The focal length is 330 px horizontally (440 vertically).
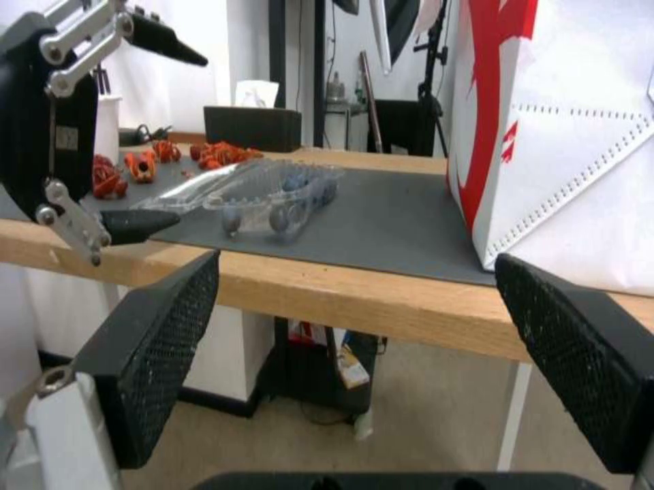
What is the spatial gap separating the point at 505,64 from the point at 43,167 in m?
0.32

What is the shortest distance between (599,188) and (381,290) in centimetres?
16.2

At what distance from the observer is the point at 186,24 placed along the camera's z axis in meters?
0.91

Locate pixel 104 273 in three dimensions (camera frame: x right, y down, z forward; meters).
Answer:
(-0.204, 0.017, 0.300)

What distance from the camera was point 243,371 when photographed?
1175 mm

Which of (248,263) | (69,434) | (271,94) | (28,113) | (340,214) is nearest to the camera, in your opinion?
(69,434)

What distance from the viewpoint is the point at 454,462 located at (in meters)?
1.09

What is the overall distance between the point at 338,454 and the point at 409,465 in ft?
0.76

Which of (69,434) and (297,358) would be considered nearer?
(69,434)

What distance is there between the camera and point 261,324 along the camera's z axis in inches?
50.85

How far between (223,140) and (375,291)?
0.75m

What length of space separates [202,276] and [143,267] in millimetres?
222

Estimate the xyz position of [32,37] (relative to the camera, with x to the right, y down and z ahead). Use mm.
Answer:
(-174, -93, 193)

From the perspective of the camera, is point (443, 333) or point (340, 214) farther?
point (340, 214)

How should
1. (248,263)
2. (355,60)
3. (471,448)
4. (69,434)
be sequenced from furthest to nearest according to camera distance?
(355,60)
(471,448)
(248,263)
(69,434)

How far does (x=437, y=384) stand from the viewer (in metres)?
1.38

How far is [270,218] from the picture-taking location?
0.31m

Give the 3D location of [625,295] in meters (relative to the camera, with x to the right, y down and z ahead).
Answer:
(0.216, 0.025, 0.238)

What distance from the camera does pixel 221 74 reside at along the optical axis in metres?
0.92

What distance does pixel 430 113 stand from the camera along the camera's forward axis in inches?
80.14

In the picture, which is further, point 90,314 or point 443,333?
point 90,314

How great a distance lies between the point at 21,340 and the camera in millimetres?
1329
